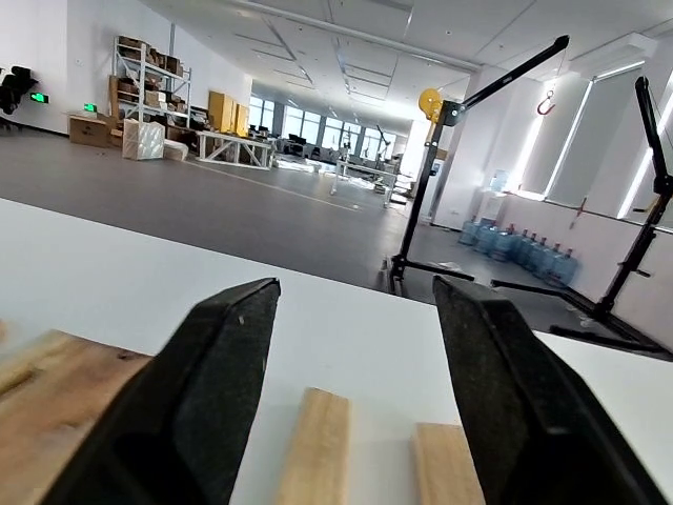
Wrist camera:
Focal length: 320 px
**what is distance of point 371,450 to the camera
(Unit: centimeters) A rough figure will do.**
22 centimeters from the camera.

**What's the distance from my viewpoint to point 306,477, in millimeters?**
It's roughly 177 millimeters from the lens.

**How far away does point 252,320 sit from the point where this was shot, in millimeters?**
Roughly 80 millimeters from the viewpoint.

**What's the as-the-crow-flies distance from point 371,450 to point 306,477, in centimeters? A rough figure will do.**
approx 6 centimeters

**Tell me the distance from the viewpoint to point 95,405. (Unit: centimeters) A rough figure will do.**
Maybe 18 centimeters.

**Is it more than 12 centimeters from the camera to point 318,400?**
Yes

